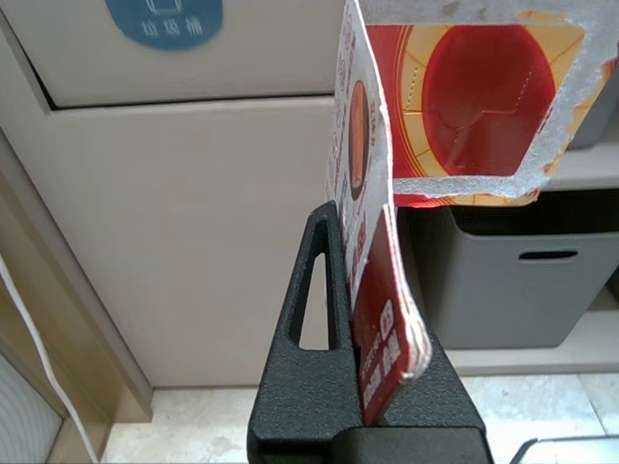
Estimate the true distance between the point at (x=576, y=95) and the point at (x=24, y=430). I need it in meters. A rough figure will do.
~0.74 m
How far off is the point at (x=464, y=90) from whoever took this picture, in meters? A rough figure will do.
~0.12 m
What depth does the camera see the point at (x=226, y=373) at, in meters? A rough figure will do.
~0.78 m
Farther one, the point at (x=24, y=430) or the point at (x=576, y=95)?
The point at (x=24, y=430)
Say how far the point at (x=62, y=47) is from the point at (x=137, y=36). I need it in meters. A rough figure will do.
~0.07 m
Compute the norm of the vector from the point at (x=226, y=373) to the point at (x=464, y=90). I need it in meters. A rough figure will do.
~0.74 m
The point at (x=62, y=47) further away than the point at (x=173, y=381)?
Nope
